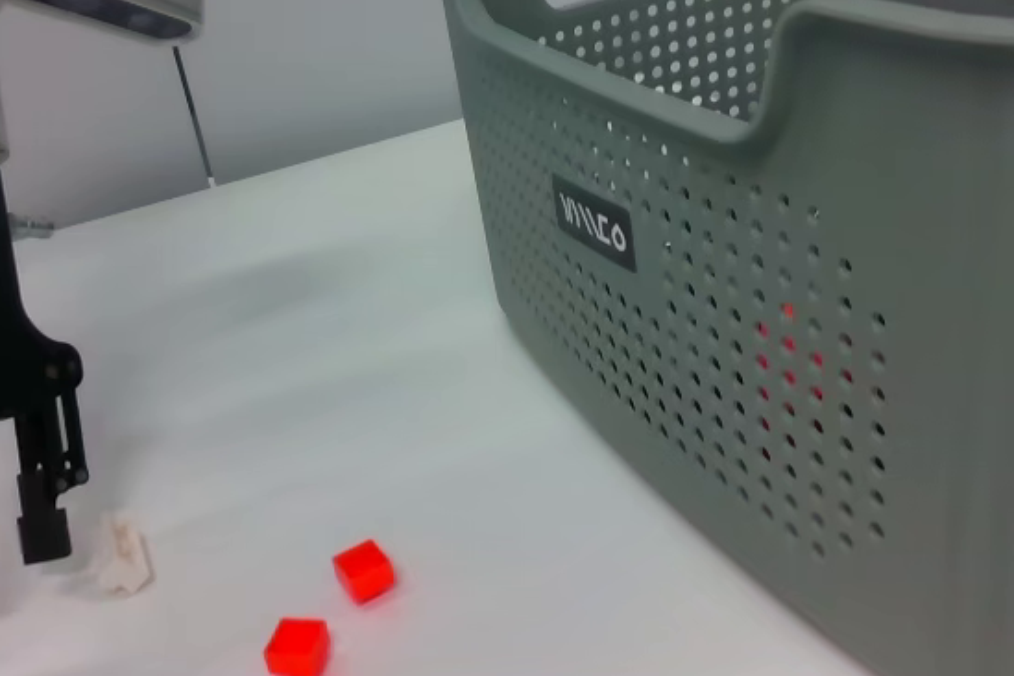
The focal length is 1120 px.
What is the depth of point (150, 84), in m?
0.801
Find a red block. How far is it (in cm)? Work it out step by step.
Pixel: (362, 567)
Edges: (353, 547), (377, 595)
Apparent span = √((377 − 353)² + (595 − 547)²) = 54 px
Actual span ≈ 1.8 cm
Distance from the camera = focal length × actual span ÷ apparent span = 1120 × 1.8 ÷ 54 = 37.3 cm
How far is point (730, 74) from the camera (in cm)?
57.8
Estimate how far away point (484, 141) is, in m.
0.467
